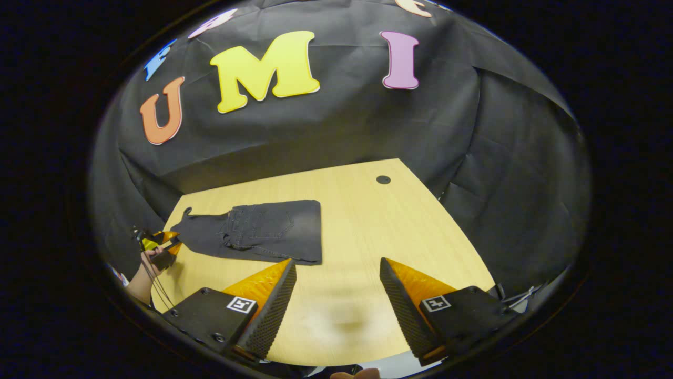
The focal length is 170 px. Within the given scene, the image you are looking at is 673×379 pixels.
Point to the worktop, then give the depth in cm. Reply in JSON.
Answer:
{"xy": [357, 221], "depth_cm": 48.9}

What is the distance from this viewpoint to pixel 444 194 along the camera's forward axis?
97.9 centimetres

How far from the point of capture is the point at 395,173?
0.667m

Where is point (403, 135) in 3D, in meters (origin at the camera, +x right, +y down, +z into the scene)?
(0.286, -0.291, 0.656)

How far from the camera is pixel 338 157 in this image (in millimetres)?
698

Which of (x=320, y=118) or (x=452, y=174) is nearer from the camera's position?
(x=320, y=118)

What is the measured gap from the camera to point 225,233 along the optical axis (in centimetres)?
40.6

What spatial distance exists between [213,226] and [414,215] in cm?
66.5

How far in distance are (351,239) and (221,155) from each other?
607 millimetres

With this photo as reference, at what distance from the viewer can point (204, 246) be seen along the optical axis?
1.295 ft

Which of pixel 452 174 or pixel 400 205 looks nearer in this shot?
pixel 400 205

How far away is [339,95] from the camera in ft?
1.598

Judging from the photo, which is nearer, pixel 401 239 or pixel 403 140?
pixel 401 239

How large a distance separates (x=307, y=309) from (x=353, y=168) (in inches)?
23.90

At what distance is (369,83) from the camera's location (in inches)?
18.30

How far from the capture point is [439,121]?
60.1cm

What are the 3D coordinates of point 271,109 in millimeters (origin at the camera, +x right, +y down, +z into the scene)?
(-224, -327, 476)

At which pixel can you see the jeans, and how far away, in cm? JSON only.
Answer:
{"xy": [257, 231], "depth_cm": 42.7}

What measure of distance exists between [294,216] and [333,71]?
548 millimetres
